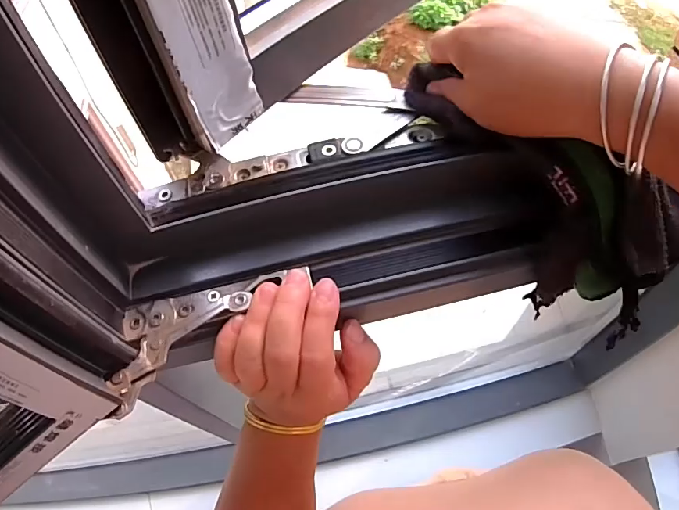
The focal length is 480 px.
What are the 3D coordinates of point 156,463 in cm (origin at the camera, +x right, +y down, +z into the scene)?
(-41.7, 46.4, 95.6)

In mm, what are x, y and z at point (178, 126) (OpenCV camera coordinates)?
(-102, -83, 286)

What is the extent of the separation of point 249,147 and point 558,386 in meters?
0.87

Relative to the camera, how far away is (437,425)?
991 mm

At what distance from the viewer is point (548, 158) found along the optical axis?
24.2 centimetres

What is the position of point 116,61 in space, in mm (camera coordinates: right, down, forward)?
(-123, -111, 233)

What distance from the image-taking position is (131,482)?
959mm

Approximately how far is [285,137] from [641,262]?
44.6 cm

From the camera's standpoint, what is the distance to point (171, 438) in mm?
928

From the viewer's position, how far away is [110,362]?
24.2 centimetres

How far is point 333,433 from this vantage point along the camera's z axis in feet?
3.23

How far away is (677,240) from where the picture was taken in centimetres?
27.0

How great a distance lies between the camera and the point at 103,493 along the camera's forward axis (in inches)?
37.55

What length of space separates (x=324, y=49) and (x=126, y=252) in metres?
0.19

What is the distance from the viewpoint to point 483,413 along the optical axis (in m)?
0.99
